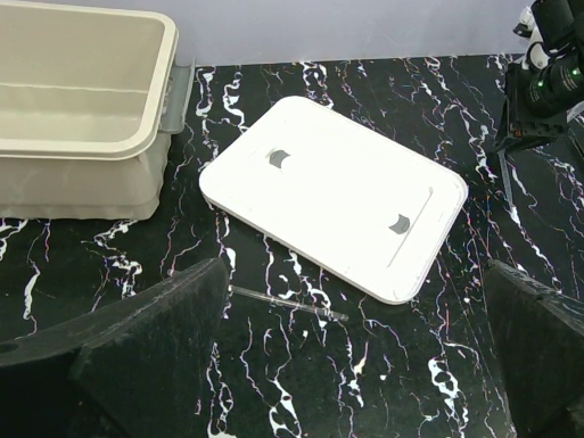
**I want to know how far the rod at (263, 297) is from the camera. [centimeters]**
47.6cm

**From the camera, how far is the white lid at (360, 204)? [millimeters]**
562mm

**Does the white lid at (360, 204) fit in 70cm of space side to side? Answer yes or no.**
yes

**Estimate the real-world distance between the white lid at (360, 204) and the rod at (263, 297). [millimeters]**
169mm

